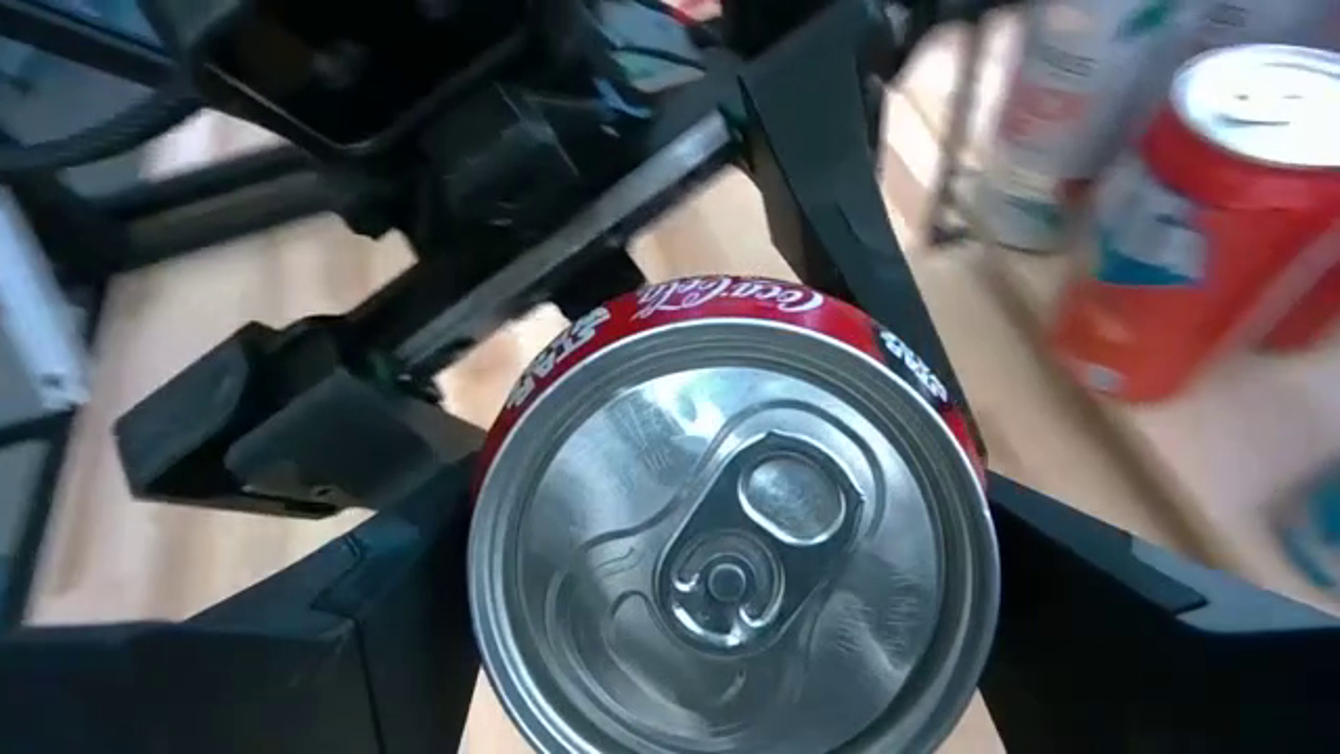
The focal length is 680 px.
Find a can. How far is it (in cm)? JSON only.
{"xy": [738, 568], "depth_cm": 7.4}
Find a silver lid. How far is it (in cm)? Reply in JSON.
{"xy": [1253, 91], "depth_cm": 20.0}
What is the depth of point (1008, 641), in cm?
8.2
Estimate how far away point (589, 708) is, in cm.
7.5
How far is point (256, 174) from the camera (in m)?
0.50
